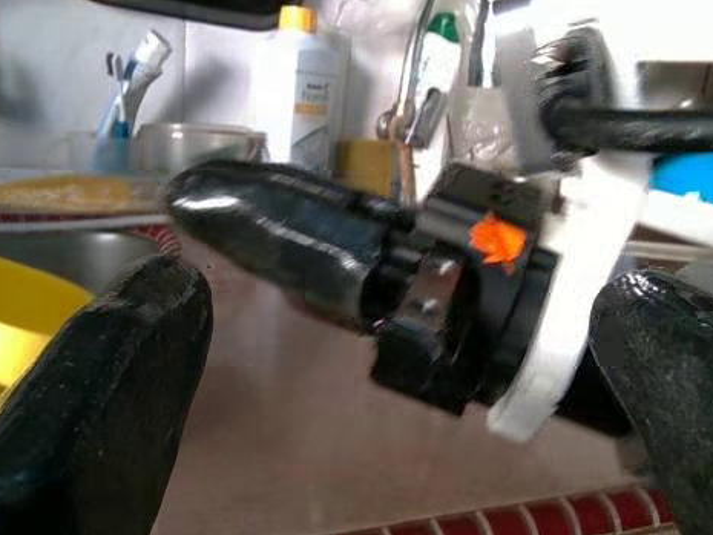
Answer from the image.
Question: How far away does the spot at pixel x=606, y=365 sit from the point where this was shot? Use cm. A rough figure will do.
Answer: Close to 10 cm.

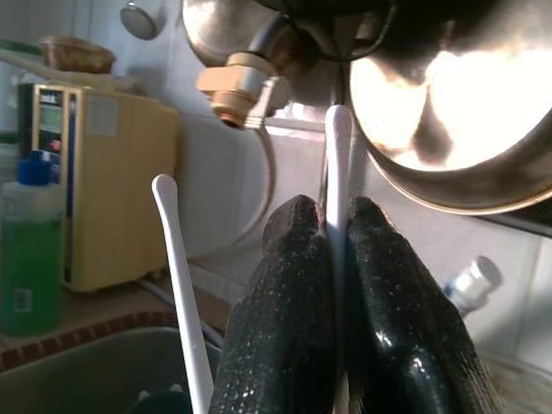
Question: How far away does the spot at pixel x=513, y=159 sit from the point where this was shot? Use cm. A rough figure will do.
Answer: Close to 30 cm.

